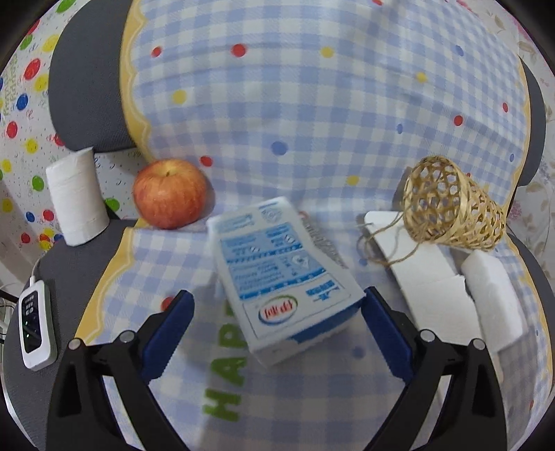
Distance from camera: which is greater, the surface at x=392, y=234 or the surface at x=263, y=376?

the surface at x=392, y=234

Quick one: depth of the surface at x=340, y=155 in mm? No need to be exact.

about 197 mm

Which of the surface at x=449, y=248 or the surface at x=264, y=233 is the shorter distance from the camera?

the surface at x=264, y=233

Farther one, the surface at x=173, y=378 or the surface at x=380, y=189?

the surface at x=380, y=189

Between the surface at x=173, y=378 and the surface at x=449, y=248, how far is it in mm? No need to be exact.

about 290 mm

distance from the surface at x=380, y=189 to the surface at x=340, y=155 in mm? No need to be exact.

about 75 mm

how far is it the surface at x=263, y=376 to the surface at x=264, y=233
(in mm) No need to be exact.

about 94 mm

